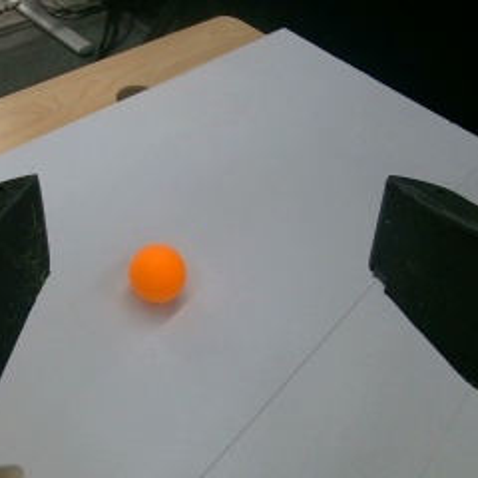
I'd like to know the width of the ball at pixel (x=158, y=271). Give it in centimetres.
3.9 cm.
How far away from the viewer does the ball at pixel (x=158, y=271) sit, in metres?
0.286 m.
